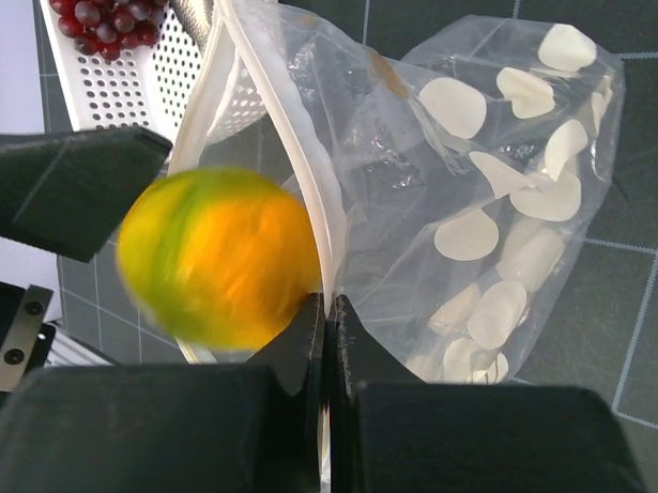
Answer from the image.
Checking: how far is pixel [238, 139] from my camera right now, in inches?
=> 16.1 in.
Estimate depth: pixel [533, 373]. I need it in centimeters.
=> 29.2 cm.
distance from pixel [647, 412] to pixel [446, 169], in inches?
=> 8.0 in.
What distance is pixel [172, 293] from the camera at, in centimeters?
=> 12.5 cm.
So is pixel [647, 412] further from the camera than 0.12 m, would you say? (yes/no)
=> Yes.
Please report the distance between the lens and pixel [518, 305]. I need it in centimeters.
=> 29.0 cm.
